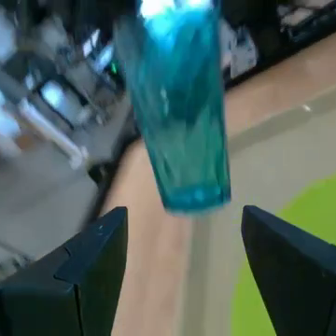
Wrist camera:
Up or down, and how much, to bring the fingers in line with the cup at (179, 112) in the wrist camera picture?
Up: 2 cm.
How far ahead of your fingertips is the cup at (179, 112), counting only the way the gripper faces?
13 cm.
